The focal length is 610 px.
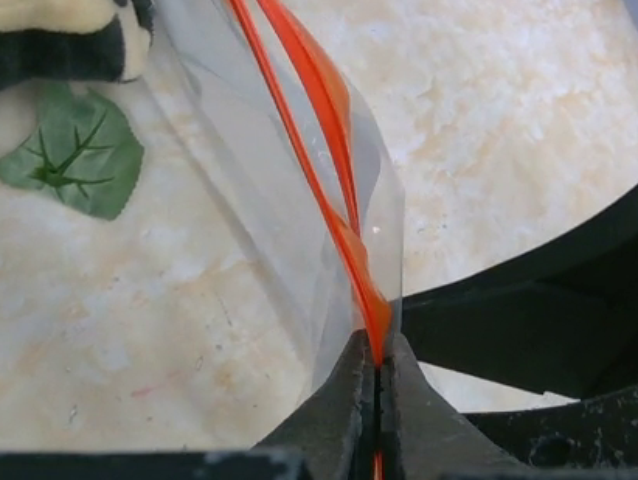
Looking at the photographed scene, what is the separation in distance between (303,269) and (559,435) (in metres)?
0.235

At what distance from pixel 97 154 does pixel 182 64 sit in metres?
0.076

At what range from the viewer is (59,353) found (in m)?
0.286

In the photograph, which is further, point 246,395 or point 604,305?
point 246,395

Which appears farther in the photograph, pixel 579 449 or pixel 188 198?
pixel 188 198

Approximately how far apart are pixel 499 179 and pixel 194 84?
22.2 centimetres

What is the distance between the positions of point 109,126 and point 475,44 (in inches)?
11.26

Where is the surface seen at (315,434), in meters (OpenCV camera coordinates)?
(0.000, 0.028, 0.085)

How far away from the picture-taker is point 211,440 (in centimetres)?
30.3

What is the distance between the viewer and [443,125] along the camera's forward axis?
426 millimetres

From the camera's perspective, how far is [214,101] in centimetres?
35.3

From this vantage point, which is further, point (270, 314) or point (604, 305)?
point (270, 314)

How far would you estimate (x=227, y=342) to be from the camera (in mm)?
320

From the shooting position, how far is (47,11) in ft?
0.824

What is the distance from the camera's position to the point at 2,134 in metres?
0.300

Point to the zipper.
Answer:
[325,148]

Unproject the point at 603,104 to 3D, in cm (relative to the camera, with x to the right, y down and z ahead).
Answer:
(24.9, -11.9, 51.6)

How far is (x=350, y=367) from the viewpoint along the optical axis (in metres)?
0.118
